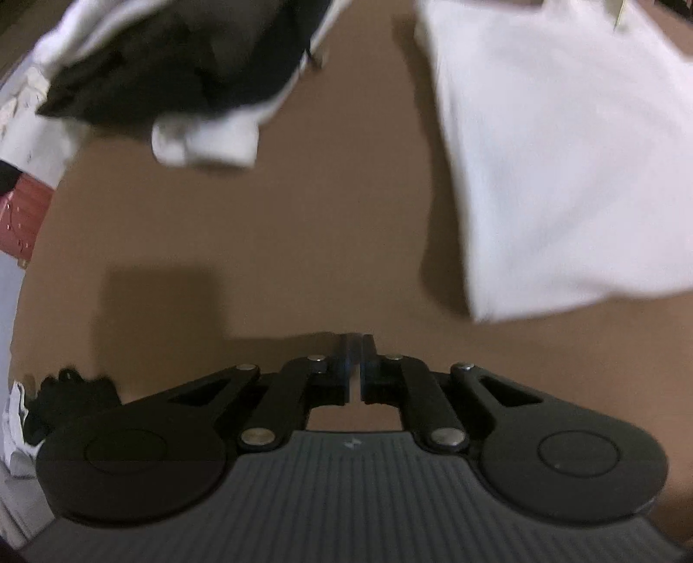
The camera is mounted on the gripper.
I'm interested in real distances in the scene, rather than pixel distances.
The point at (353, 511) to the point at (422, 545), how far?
1.4 cm
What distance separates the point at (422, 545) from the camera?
3.8 cm
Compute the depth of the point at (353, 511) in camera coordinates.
4.6 cm
